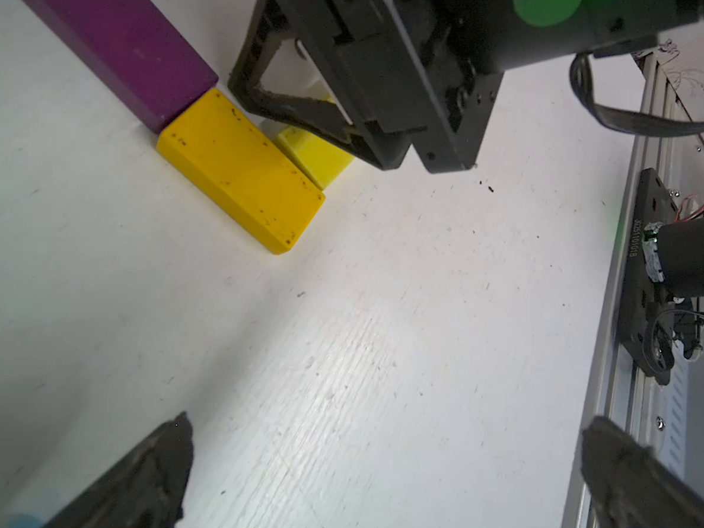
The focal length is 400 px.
Right or left: which way to slide the gripper toward the lemon-yellow block?
1: left 2: right
Answer:
1: left
remaining gripper advance to the lemon-yellow block?
1: 3.9cm 2: 6.4cm 3: 10.3cm
Answer:
3: 10.3cm
